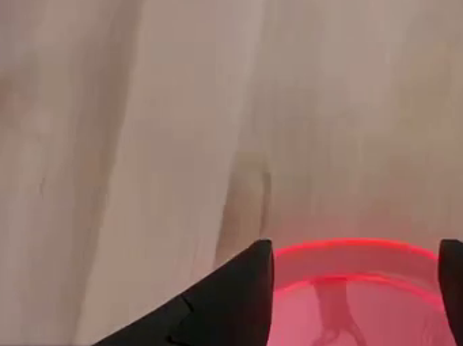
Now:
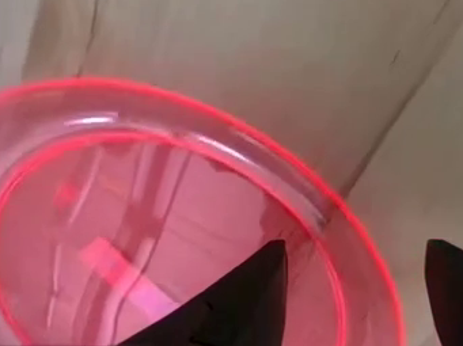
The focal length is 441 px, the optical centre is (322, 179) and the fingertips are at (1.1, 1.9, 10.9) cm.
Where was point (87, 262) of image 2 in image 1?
out of view
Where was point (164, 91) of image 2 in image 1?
[318, 242]
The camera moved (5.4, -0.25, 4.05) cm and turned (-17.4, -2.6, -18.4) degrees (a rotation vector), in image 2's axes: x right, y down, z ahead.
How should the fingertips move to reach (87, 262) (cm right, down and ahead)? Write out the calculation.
Match in image 1: out of view, so can't triangulate
Estimated depth ≈ 14.5 cm
Right of the camera = (x − centre x) × depth / focal length = (87 − 322) × 14.5 / 441 = -7.7 cm
Down from the camera = (y − centre y) × depth / focal length = (262 − 179) × 14.5 / 441 = 2.7 cm
Offset = (right, down, depth) − fingertips = (-7.7, 2.7, 14.5) − (1.1, 1.9, 10.9) = (-8.8, 0.8, 3.6) cm
Would the fingertips close on that exact spot? no
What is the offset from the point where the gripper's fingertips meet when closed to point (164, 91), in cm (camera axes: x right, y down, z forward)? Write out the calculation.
Match in image 1: (318, 242)
Lens distortion: small
With the camera's turn undone = (318, 242) rotated by (17.4, 2.6, 18.4) degrees = (340, 108)
Parallax in x = 340 − 164 = 176 px
Pixels from centre = 340 − 322 = 18 px
Depth = (focal length × move right − pixels from centre × move ahead) / parallax = (441 × 5.4 − 18 × 4.05) / 176 = (2381.4 − 72.9) / 176 = 2308.5 / 176 = 13.1 cm
Right of the camera = (x − centre x) × depth / focal length = (164 − 322) × 13.1 / 441 = -4.7 cm
Down from the camera = (y − centre y) × depth / focal length = (91 − 179) × 13.1 / 441 = -2.6 cm
Offset = (right, down, depth) − fingertips = (-4.7, -2.6, 13.1) − (1.1, 1.9, 10.9) = (-5.8, -4.5, 2.2) cm
Would the fingertips close on that exact spot? no
